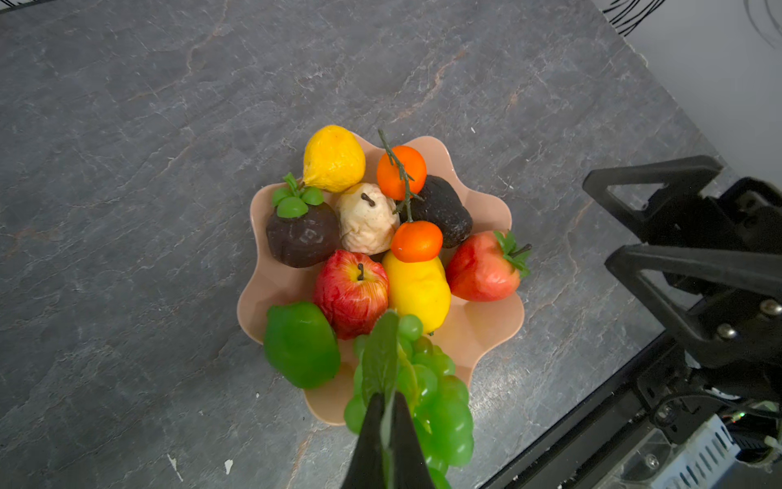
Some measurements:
1. Before I do anything, I need to know how wide the lime is. In cm, please. Leave out the unit.
5.1
2. Guess how far the apple is from the lens. In cm, please. Leave out the unit.
21.6
3. Not the pixel distance, the real one: how far is the lime at (x=302, y=342) from the apple at (x=351, y=291)? In cm, please. Leave out the unit.
5.0
4. Estimate depth: the lime. In cm, please. Leave out the unit.
19.2
